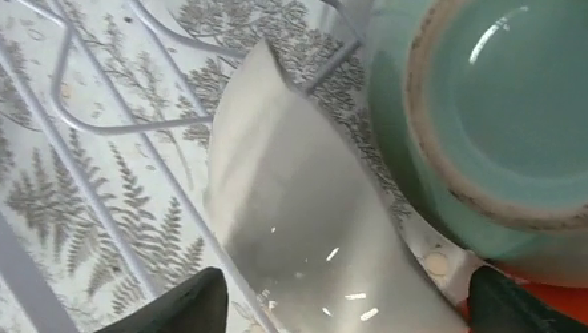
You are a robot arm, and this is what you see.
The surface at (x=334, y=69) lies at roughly 0.22 m from the camera.
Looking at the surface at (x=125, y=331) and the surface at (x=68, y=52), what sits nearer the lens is the surface at (x=125, y=331).
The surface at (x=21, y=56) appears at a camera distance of 0.33 m.
